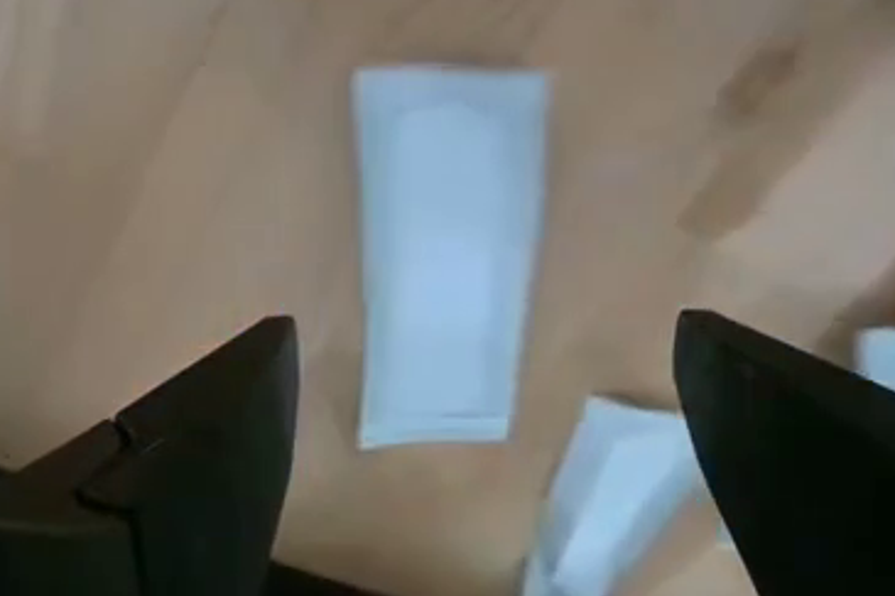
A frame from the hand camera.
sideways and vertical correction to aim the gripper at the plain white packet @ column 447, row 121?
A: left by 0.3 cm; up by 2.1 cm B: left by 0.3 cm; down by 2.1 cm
A
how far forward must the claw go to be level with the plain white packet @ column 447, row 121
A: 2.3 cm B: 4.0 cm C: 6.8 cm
B
